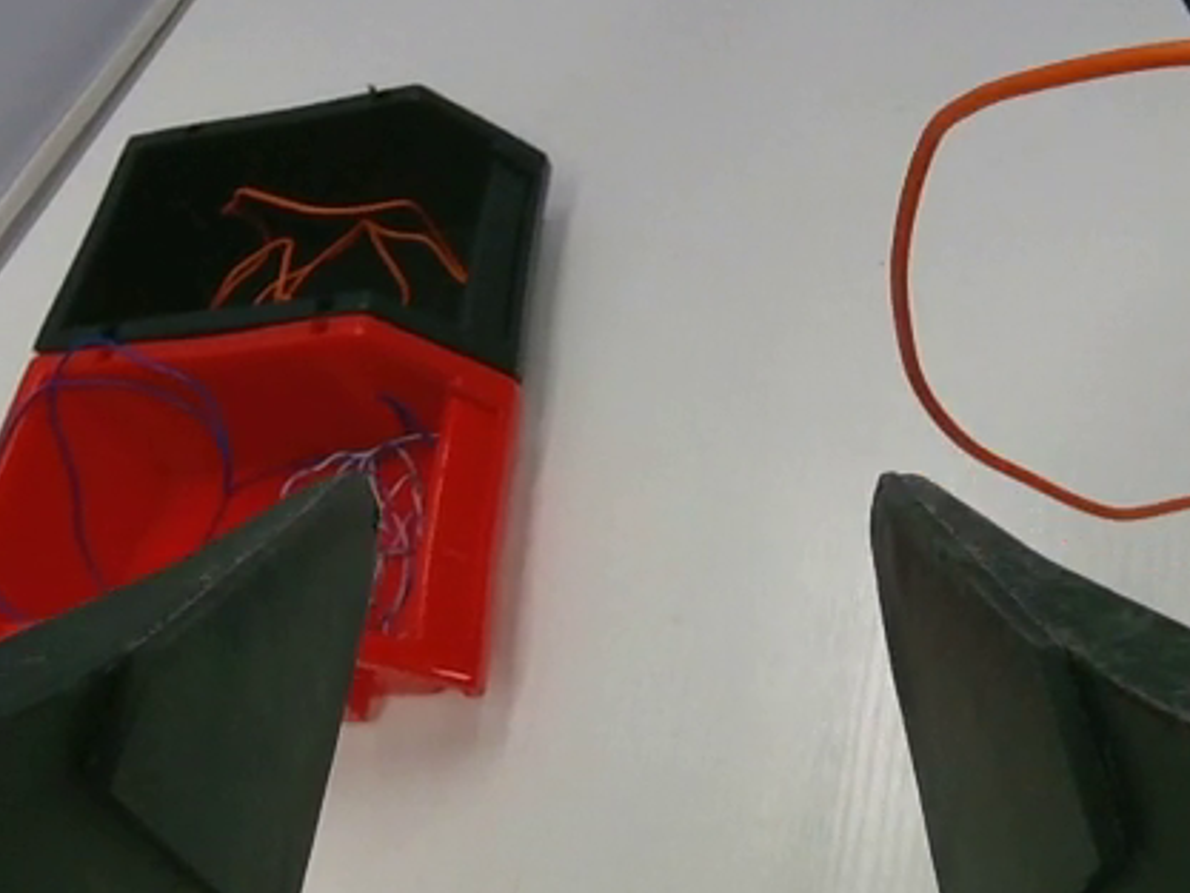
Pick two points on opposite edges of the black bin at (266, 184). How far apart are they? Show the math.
Physical span ≈ 18.1 cm
Edges: (99, 211), (535, 234)
Span in pixels = √((535 - 99)² + (234 - 211)²) = 437 px
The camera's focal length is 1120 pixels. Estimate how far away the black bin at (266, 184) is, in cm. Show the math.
Depth = focal length · physical span / span in pixels = 1120 · 18.1 / 437 = 46.4 cm
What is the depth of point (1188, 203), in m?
0.433
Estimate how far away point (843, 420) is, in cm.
41.2
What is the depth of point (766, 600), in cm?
37.8
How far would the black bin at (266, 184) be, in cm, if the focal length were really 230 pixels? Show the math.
Depth = focal length · physical span / span in pixels = 230 · 18.1 / 437 = 9.5 cm
